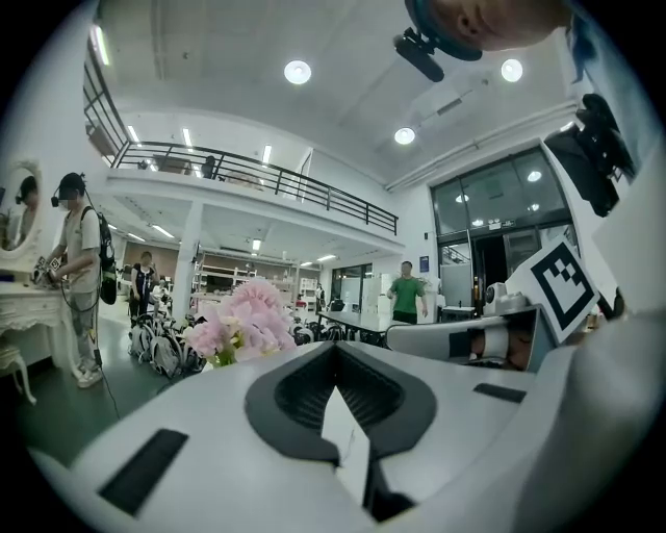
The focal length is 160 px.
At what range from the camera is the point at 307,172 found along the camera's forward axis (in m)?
3.76

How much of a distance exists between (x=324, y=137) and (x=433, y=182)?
3.42m

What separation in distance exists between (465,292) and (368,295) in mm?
2917

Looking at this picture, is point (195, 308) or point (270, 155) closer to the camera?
point (195, 308)

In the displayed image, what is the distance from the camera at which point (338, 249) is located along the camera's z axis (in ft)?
16.39

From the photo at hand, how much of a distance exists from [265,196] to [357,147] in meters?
3.27

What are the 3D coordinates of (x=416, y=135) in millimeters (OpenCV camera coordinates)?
(2286, -3555, 3272)

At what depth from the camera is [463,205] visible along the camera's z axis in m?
3.35

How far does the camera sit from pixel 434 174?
12.302 ft

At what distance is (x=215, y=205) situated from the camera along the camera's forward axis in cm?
232.7

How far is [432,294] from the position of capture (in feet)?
11.76

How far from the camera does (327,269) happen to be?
7.20 metres

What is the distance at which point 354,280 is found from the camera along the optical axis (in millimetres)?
6462

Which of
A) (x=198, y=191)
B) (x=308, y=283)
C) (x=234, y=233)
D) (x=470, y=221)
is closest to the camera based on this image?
(x=198, y=191)

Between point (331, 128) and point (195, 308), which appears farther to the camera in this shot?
point (331, 128)

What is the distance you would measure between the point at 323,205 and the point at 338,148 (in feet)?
6.27

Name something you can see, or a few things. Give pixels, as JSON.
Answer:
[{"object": "flowers", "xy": [245, 323]}]

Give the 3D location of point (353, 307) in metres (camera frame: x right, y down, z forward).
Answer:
(0.823, 1.742, 6.295)
